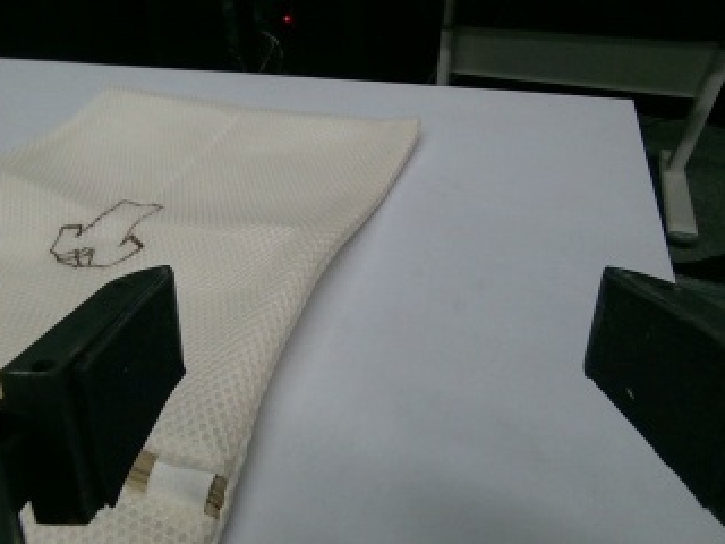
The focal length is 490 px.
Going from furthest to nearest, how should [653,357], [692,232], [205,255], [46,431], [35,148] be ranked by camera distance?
[692,232] → [35,148] → [205,255] → [653,357] → [46,431]

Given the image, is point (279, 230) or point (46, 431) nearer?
point (46, 431)

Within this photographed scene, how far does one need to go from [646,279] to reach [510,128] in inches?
12.50

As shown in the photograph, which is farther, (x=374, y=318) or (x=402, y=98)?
(x=402, y=98)

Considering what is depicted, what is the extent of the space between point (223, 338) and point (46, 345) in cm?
16.5

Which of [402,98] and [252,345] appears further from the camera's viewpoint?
[402,98]

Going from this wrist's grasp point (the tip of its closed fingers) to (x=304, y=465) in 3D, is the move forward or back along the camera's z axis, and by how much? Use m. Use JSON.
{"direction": "forward", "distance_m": 0.070}

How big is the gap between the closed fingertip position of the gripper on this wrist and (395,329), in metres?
0.122

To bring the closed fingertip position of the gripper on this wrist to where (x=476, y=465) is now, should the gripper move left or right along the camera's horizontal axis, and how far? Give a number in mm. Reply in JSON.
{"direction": "right", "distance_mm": 39}

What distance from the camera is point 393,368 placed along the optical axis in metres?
0.216

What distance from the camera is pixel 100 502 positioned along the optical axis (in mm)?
68

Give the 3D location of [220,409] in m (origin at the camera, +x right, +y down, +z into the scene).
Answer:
(-0.059, 0.057, 0.201)

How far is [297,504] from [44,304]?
6.75 inches

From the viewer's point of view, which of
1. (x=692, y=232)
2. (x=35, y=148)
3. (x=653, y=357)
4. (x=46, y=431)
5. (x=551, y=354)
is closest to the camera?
(x=46, y=431)

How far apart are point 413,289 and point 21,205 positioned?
26.1 centimetres

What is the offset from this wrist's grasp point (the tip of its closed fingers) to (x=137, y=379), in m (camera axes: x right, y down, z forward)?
(-0.040, 0.009, -0.035)

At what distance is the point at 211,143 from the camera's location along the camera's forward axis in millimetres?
369

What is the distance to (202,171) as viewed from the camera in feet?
1.119

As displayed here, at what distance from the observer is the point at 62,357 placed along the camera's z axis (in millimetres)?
63

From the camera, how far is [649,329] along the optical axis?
84 mm

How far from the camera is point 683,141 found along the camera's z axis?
4.856ft

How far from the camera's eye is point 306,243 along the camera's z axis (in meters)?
0.281

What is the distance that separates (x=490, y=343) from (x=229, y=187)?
197mm

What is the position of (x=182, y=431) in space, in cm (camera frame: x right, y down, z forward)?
(-7.2, 6.4, 19.3)

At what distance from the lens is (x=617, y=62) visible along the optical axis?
1.415m

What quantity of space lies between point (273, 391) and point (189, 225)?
135 mm

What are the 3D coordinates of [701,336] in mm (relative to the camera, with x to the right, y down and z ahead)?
(50, 9, 74)
